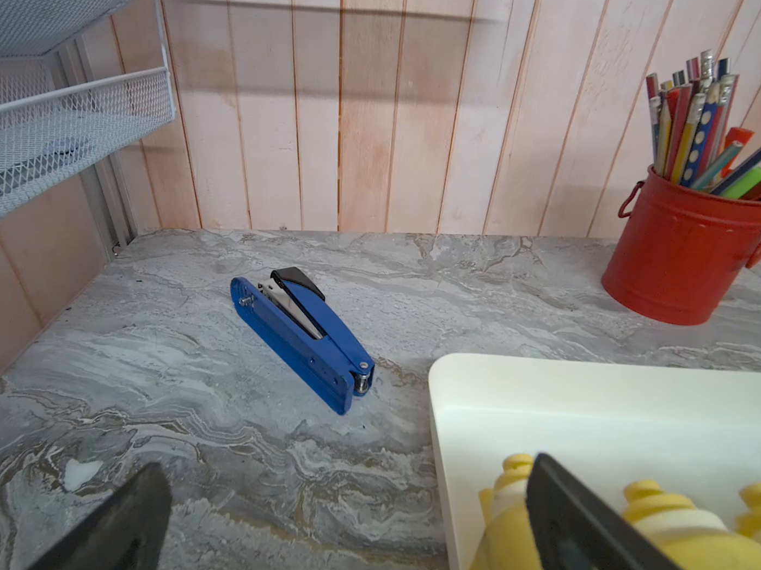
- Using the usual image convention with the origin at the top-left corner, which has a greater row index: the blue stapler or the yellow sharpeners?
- the yellow sharpeners
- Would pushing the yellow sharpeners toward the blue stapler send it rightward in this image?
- no
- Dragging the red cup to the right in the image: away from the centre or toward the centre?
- away from the centre
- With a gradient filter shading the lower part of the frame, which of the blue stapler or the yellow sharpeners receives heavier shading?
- the yellow sharpeners
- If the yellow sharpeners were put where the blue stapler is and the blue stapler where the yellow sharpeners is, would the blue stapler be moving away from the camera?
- no
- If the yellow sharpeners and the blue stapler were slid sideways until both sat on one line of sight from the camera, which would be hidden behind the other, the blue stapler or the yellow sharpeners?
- the blue stapler
